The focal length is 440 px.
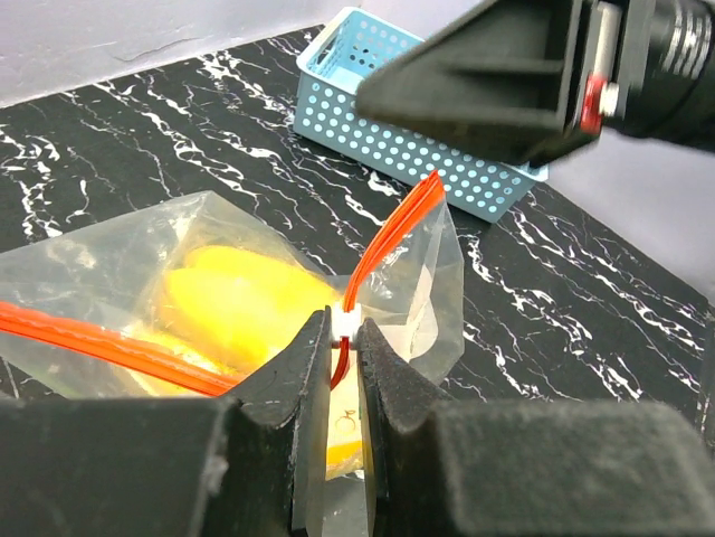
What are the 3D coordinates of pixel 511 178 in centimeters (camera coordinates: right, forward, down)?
(17.5, 47.2, -10.0)

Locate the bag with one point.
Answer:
(430, 269)

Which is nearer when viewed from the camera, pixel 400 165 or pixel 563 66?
pixel 563 66

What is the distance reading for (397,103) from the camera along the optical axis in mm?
169

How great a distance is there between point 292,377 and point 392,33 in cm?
60.8

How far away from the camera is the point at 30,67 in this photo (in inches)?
16.09

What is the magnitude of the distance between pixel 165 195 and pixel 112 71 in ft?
0.621

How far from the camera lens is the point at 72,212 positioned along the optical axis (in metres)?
0.361

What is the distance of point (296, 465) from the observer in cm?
6.5

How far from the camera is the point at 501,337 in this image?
1.401ft

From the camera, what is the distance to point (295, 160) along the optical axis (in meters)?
0.488

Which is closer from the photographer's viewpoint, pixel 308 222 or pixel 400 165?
pixel 308 222

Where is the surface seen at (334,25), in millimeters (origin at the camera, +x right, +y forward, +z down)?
(-18, 529, -300)

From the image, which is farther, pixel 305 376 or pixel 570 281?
pixel 570 281

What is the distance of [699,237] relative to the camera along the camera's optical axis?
0.584m

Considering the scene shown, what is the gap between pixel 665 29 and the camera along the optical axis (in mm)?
167

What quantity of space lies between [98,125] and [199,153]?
3.87 inches

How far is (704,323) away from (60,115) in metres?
0.772
